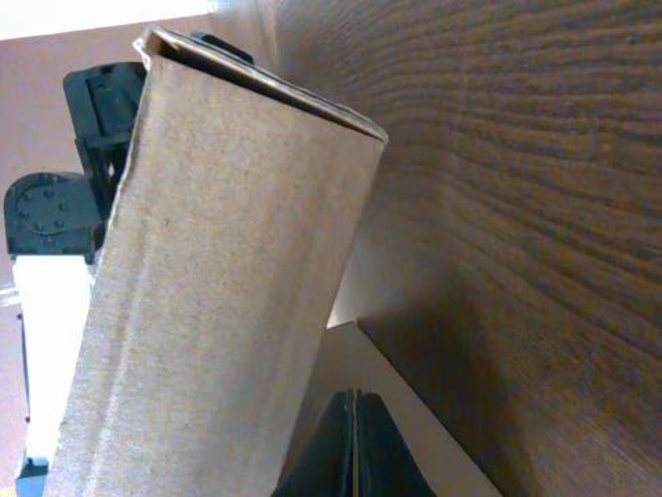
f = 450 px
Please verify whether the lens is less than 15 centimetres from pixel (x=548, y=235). Yep.
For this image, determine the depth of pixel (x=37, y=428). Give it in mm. 390 millimetres.
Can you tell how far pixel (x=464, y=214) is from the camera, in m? 0.122 metres.
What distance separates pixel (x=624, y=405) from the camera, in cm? 8.1 centimetres.
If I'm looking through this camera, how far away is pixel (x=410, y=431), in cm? 18.2 centimetres.
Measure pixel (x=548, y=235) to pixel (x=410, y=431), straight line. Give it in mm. 121 millimetres.
